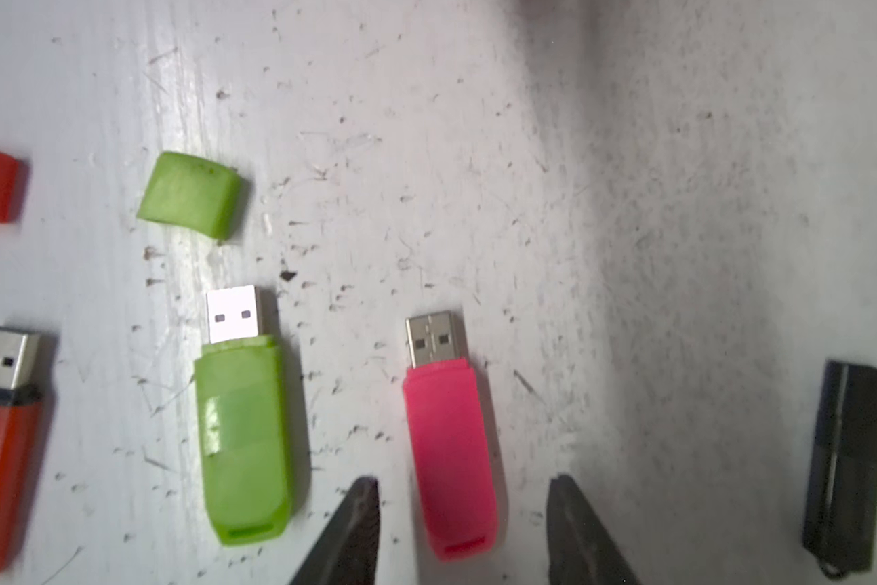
The breadth of the pink usb drive at pixel <452, 451> is about 2cm.
From the lens, the black drive at pixel <844, 459> is about 12cm away.
Comparing the green drive at pixel <242, 443> and the white table at pixel <661, 154>, the smaller distance from the camera belongs to the green drive.
Measured point to point, the white table at pixel <661, 154> and the pink usb drive at pixel <452, 451> are 10cm apart.
